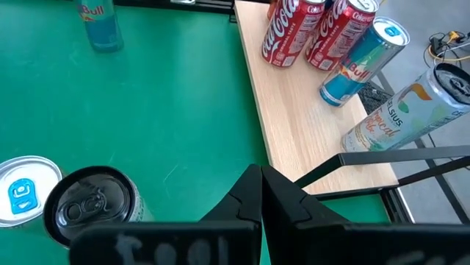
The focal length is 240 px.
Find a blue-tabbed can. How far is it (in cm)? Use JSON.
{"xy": [384, 40], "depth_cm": 29.5}
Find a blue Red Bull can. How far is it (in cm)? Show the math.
Location: (97, 13)
Opposite edges: (85, 28), (116, 20)
Span in pixels = √((116 - 85)² + (28 - 20)²) = 32 px
Real span ≈ 4.7 cm
Depth = focal length × real span / span in pixels = 240 × 4.7 / 32 = 35.2 cm
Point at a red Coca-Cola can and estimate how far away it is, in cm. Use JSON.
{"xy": [297, 14], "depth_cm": 33.2}
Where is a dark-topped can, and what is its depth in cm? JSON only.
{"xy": [93, 198], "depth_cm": 16.1}
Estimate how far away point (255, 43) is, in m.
0.438
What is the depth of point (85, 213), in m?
0.156
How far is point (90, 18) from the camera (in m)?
0.351
